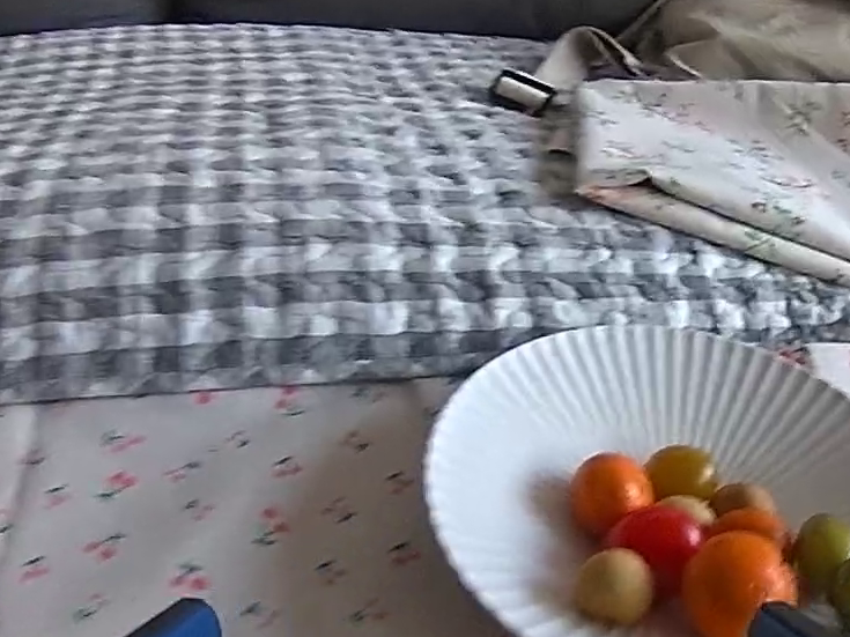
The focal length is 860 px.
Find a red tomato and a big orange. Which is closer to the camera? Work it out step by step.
Red tomato: pixel (665, 535), depth ≈ 30.8 cm
Big orange: pixel (736, 571), depth ≈ 27.9 cm
Depths: 27.9 < 30.8
Closer to the camera: big orange
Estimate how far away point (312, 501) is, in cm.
35.9
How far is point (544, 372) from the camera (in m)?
0.39
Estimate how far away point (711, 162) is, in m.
0.54
